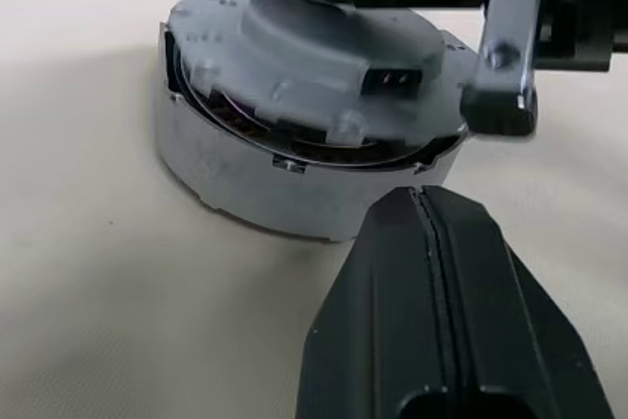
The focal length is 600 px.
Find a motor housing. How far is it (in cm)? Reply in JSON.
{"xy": [226, 163], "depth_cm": 14.8}
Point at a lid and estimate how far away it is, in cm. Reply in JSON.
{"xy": [317, 58], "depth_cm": 14.7}
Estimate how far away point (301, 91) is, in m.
0.148
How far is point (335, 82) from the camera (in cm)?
15.0
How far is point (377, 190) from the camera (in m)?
0.149
